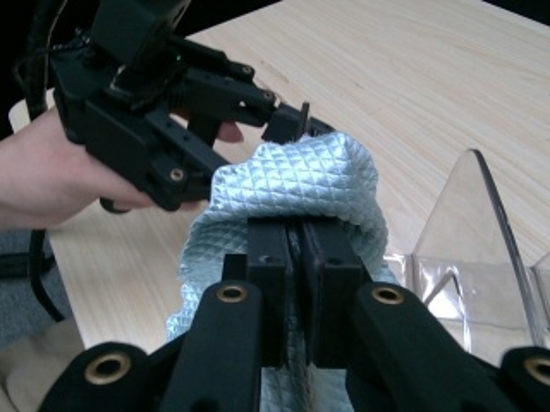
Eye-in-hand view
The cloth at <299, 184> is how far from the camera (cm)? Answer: 9.1 centimetres.
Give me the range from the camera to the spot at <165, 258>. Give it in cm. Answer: 28.8 centimetres.
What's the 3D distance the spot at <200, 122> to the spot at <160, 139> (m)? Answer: 0.057 metres.
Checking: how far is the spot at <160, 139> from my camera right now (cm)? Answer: 15.8 centimetres.
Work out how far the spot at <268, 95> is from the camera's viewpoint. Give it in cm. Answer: 20.2 centimetres.
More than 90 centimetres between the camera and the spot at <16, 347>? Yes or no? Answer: No.
